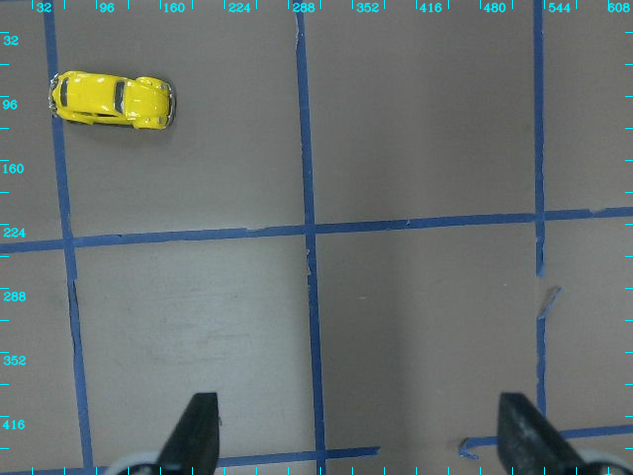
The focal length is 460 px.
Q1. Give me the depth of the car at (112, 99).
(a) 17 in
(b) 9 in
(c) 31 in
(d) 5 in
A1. a

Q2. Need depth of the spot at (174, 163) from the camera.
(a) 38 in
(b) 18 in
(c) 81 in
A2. b

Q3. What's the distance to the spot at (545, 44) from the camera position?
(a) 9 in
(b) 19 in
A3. b

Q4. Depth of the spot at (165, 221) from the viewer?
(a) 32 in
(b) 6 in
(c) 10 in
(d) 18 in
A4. d

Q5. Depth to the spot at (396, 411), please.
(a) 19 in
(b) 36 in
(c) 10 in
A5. a

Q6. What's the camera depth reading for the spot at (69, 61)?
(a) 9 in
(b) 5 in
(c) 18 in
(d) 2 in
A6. c

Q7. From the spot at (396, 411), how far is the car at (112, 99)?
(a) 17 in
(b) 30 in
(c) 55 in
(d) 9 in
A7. a

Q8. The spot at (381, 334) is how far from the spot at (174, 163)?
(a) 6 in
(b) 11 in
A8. b

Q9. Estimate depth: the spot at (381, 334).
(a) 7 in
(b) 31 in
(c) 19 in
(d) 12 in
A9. c

